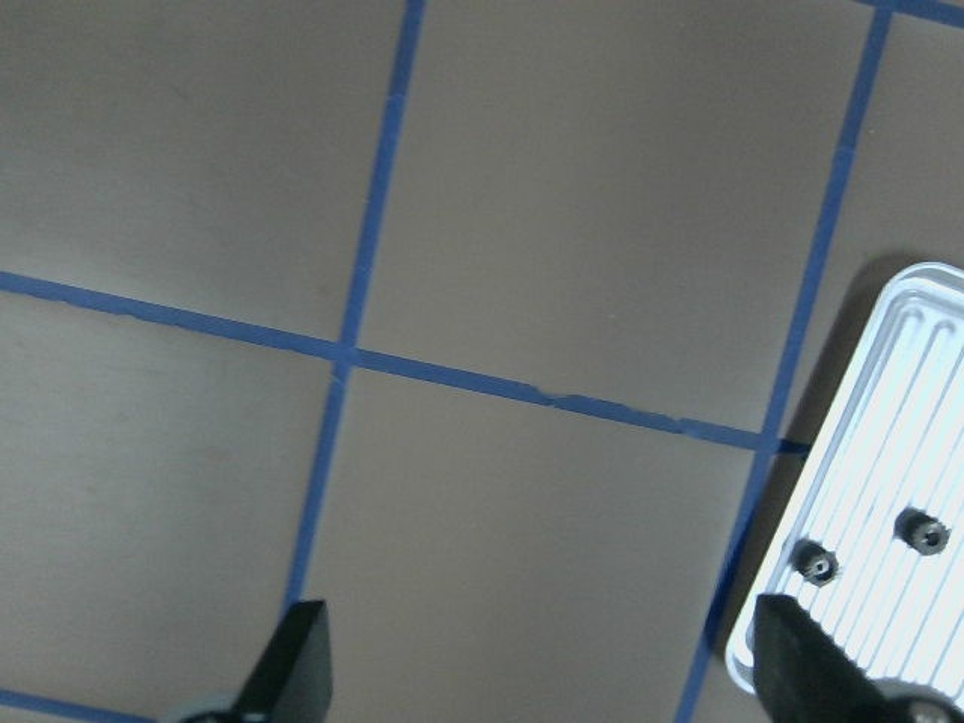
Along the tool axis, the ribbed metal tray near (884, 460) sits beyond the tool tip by 23.1 centimetres.
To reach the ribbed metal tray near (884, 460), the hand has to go right.
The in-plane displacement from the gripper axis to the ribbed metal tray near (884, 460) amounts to 21.1 centimetres right and 2.3 centimetres down.
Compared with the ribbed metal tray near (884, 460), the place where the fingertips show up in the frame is lower.
